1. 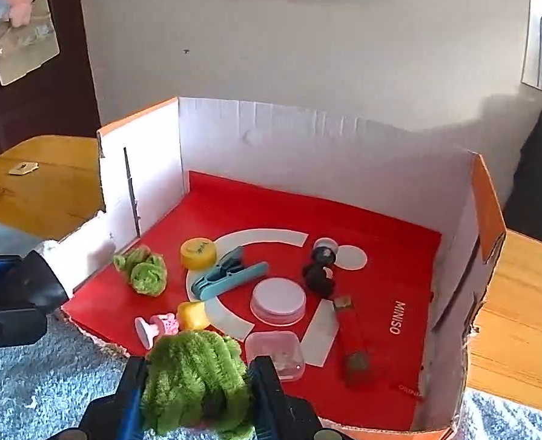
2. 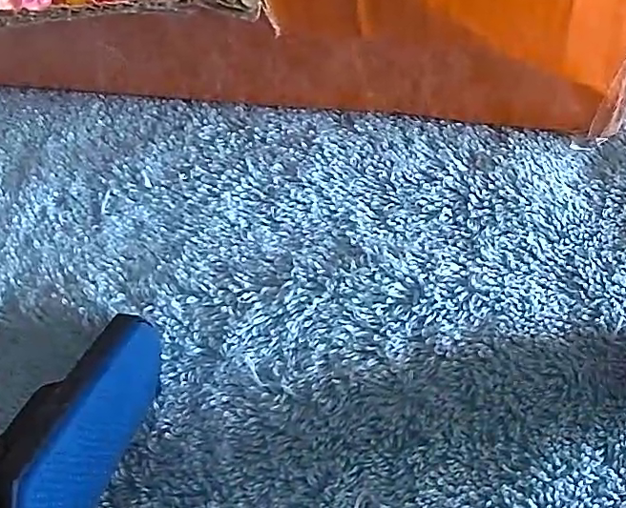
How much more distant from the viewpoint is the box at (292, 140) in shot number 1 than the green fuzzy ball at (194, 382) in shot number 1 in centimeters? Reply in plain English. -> The box at (292, 140) in shot number 1 sits 23.7 cm further back.
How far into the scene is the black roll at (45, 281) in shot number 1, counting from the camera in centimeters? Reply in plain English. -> I'd say 12.9 cm.
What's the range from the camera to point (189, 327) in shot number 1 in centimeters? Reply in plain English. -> Point (189, 327) in shot number 1 sits about 22.4 cm away.
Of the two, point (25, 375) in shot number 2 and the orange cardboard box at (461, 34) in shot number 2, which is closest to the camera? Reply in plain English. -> Looks like the orange cardboard box at (461, 34) in shot number 2.
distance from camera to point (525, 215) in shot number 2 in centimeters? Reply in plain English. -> Its depth is about 12.2 cm.
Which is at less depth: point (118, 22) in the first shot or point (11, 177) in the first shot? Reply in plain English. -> Closer: point (11, 177) in the first shot
